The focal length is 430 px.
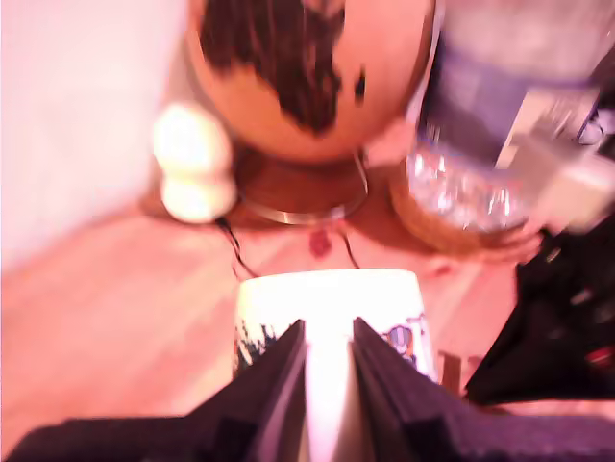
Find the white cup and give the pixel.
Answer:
(332, 289)

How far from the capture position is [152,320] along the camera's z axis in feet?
1.254

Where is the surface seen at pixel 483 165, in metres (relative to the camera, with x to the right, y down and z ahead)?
(0.149, -0.067, 0.391)

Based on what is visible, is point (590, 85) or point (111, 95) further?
point (111, 95)

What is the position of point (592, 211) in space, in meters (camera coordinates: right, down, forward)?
(0.102, -0.011, 0.163)

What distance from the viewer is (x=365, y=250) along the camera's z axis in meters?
0.467

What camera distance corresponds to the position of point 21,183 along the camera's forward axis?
0.386m

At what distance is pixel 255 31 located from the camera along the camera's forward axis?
0.330m

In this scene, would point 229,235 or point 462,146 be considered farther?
point 229,235

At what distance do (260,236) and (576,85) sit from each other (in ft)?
1.026

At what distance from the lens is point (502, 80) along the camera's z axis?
340mm

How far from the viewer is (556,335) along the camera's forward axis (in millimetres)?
213

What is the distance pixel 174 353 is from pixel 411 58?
12.58 inches

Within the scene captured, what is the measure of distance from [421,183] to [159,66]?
290 millimetres

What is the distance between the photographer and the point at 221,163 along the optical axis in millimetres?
443

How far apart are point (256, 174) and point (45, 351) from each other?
29.1 cm

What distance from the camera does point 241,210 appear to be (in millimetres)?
493
